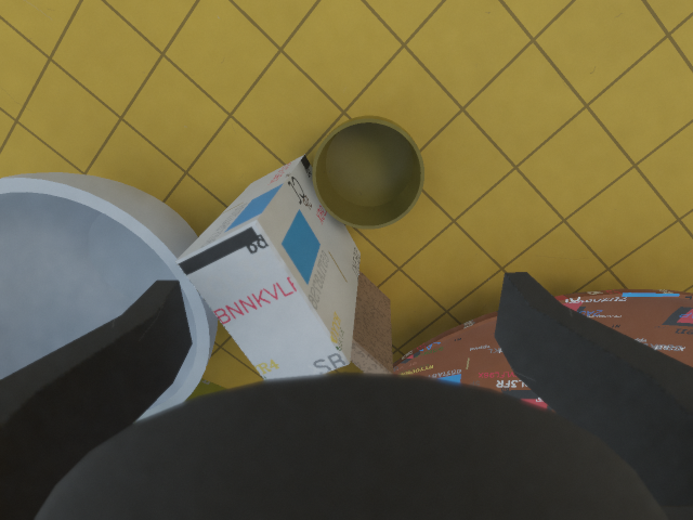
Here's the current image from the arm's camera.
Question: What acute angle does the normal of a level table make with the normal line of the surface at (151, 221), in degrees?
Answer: 85°

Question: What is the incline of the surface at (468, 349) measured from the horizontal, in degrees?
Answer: 25°

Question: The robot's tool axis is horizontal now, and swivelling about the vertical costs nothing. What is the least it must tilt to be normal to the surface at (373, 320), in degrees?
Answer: 0°

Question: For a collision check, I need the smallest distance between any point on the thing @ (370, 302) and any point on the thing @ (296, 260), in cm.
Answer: 0.6 cm

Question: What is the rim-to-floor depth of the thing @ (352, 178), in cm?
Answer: 1.9 cm

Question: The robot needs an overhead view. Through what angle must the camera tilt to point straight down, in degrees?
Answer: 26°

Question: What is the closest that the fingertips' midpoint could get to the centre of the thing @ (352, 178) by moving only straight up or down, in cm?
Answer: 2.4 cm

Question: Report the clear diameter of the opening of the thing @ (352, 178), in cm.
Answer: 4.0 cm

